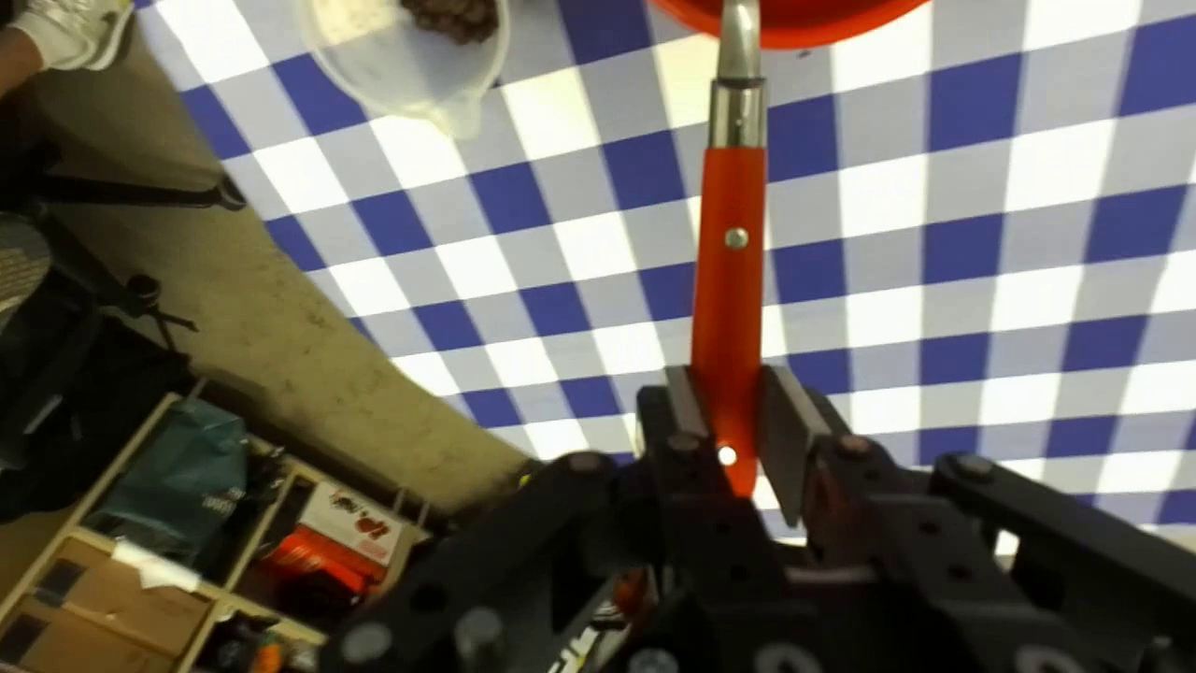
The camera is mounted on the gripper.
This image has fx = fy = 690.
[request] What would you say the width of the red handle is (cm)? Just the number.
[reply] 1.5
[request] length the red handle please
Measure in cm. Just the number.
[reply] 6.8
[request] From where the camera stands, is the red bowl or the red handle closer?
[reply] red handle
